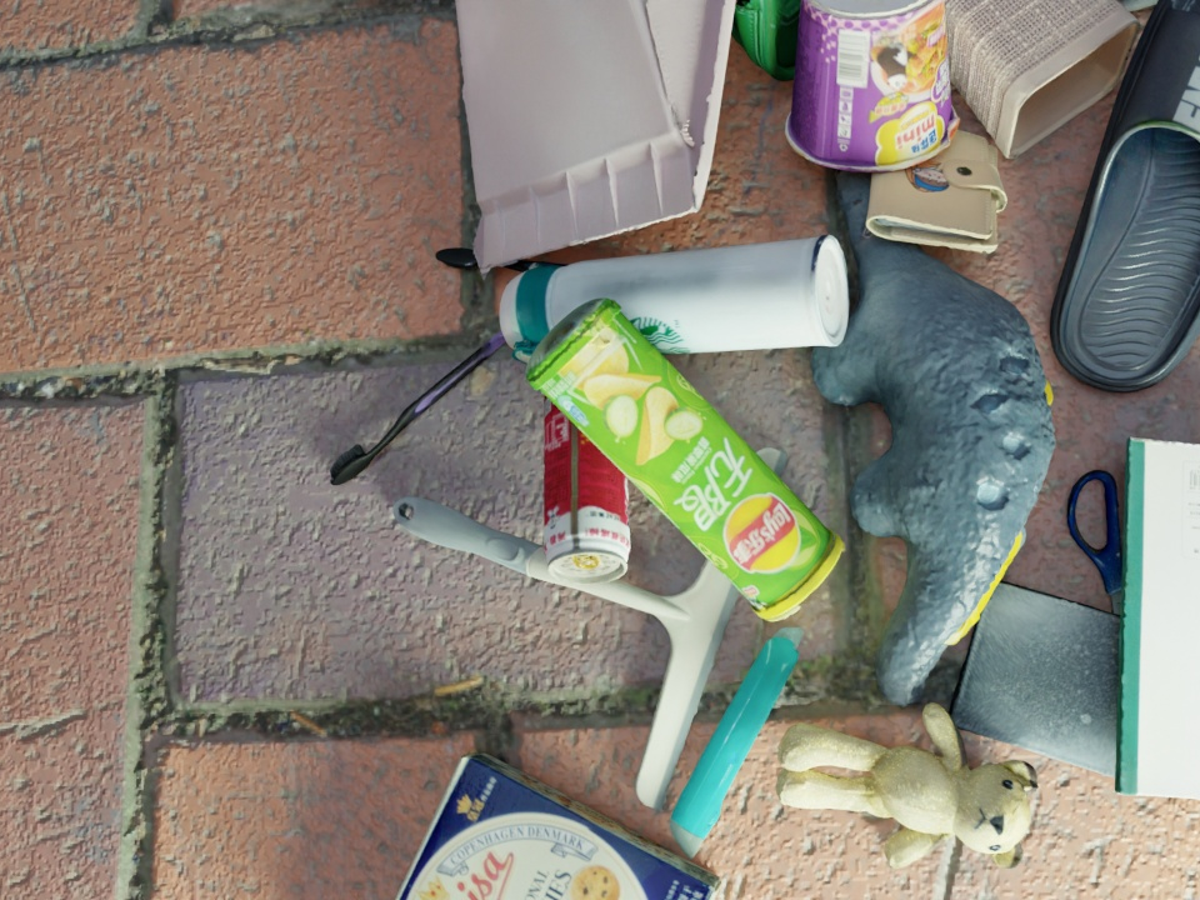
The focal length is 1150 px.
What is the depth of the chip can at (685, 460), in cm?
69.8
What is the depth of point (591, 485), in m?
0.704
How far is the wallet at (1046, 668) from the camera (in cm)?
70.3
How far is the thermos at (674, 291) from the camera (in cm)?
73.0
